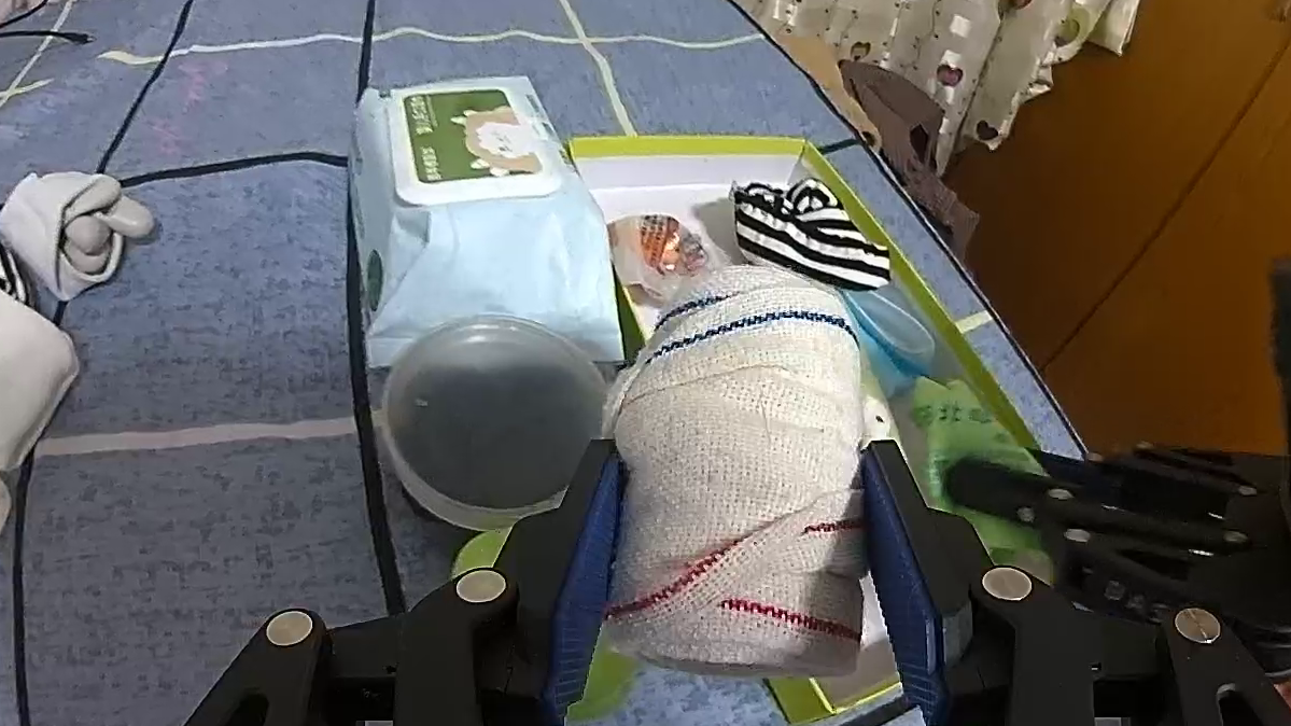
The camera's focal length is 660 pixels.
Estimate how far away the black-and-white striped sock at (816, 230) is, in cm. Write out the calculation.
Physical span ≈ 7.8 cm
Edge pixels: (733, 205), (888, 252)
Span in the image = √((888 - 733)² + (252 - 205)²) = 162 px
Depth = focal length · physical span / span in the image = 660 · 7.8 / 162 = 31.8 cm
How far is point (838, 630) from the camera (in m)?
0.097
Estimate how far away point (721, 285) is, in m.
0.128
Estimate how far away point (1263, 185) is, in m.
0.700
